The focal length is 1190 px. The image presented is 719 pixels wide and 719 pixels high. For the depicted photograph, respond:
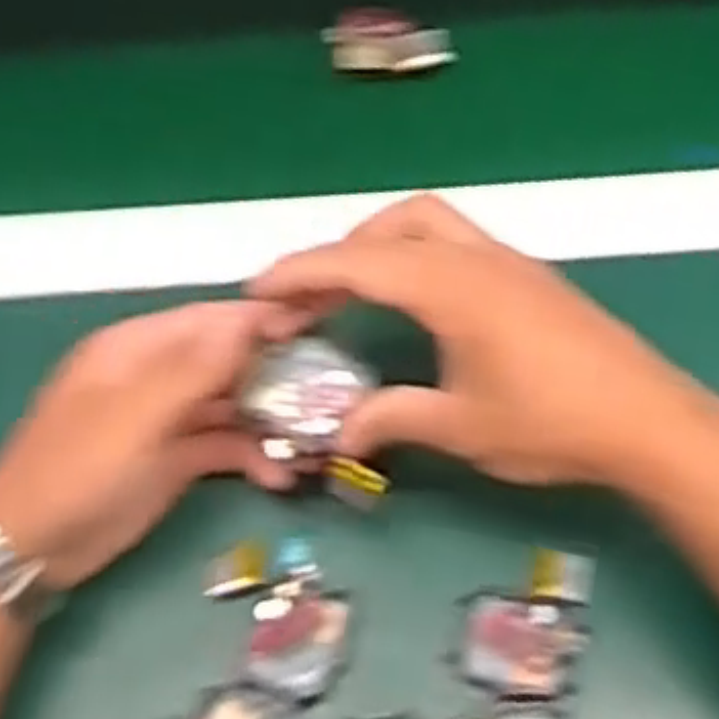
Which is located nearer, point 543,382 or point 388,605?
point 543,382

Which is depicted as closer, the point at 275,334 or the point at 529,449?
the point at 529,449

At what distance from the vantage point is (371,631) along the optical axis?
1.530 feet

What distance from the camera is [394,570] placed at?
47.6 cm

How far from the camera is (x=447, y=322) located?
39.6 cm

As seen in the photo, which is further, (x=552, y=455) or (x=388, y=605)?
(x=388, y=605)

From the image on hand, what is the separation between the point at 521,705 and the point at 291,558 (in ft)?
0.345

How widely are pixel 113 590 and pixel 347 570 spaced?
0.297 ft

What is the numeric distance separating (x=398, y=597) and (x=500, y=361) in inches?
4.95

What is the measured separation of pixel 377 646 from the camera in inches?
18.26

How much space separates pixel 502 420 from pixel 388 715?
5.13 inches

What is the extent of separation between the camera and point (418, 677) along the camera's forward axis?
1.497 ft

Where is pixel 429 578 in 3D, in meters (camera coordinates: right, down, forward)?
(0.028, 0.087, 0.472)

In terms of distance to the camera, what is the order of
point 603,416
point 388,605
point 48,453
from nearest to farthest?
point 603,416
point 48,453
point 388,605

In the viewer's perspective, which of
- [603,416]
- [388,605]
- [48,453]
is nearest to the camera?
[603,416]

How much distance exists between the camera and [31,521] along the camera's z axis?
1.390ft

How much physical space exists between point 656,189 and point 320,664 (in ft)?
0.882

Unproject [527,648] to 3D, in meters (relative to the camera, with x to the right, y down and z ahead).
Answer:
(0.064, 0.110, 0.453)

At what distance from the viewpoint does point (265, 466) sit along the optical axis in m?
0.459

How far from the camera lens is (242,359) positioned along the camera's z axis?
437mm

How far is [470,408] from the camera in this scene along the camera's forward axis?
16.06 inches

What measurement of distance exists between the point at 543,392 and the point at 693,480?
56 millimetres

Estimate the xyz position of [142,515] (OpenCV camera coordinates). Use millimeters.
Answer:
(-83, 60, 463)
